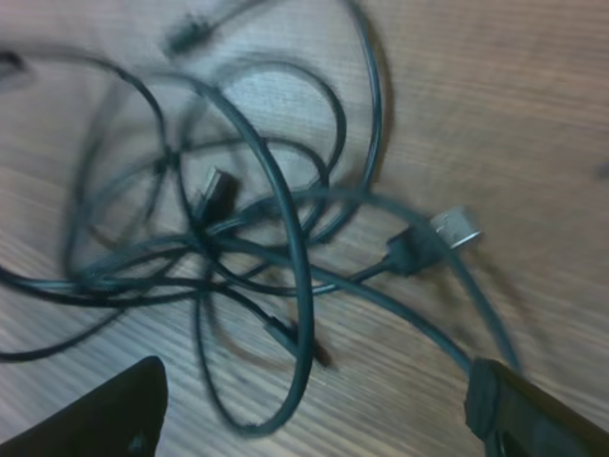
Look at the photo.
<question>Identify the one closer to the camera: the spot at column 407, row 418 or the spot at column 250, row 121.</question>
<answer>the spot at column 407, row 418</answer>
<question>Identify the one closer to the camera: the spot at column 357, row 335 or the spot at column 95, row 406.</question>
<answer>the spot at column 95, row 406</answer>
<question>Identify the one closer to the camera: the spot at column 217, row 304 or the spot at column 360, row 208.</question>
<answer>the spot at column 360, row 208</answer>
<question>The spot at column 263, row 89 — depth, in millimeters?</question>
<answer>175 mm</answer>
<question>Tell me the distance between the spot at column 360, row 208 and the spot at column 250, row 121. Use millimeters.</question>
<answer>63 mm</answer>
